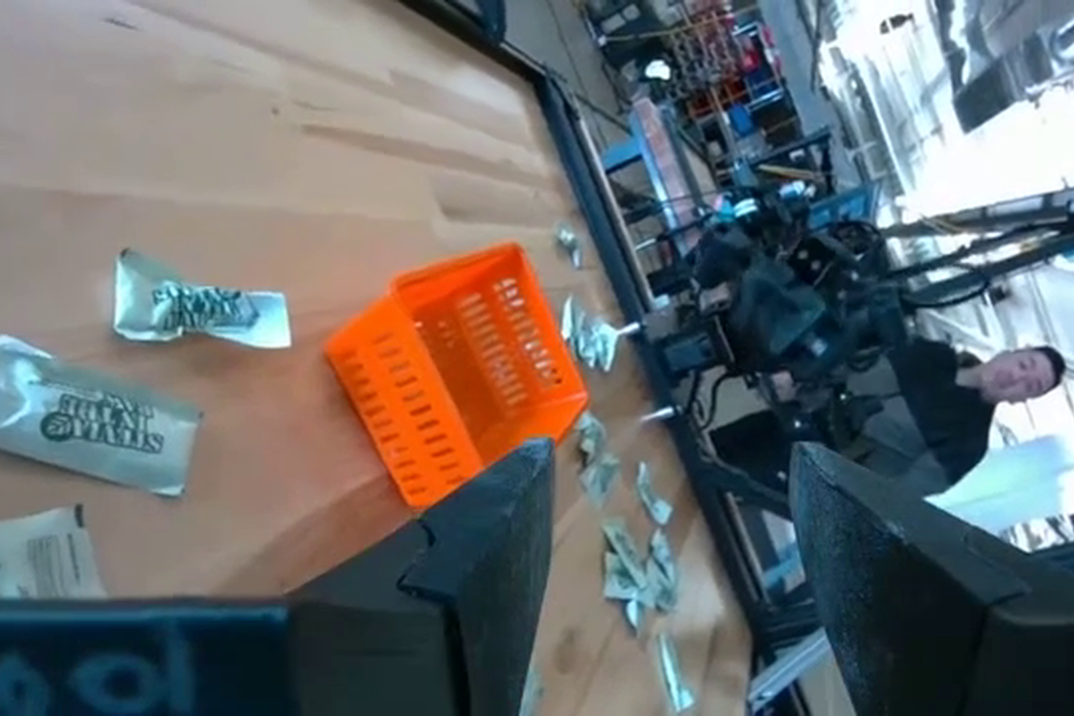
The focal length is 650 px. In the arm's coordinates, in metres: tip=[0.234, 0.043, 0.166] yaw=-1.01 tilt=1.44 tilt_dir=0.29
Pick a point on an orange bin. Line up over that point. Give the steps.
Orange bin: at (496, 396)
Going straight down, the gripper lands at: (16, 701)
Offset right in the image ≈ 0.127 m
Offset up in the image ≈ 0.245 m
Image right, in the arm's axes = (cos(yaw), sin(yaw)) = (cos(-1.01), sin(-1.01)) = (0.532, -0.847)
Image up, in the arm's axes = (-sin(yaw), cos(yaw)) = (0.847, 0.532)
Move = offset right × image right + offset up × image up = 0.127 × (0.532, -0.847) + 0.245 × (0.847, 0.532) = (0.275, 0.023) m
New position = tip + move = (0.234, 0.043) + (0.275, 0.023) = (0.509, 0.066) m
Distance to move = √(0.275² + 0.023²) = 0.276 m
Lined up before the move (within 0.02 m)? 0.276 ≥ 0.02, so no
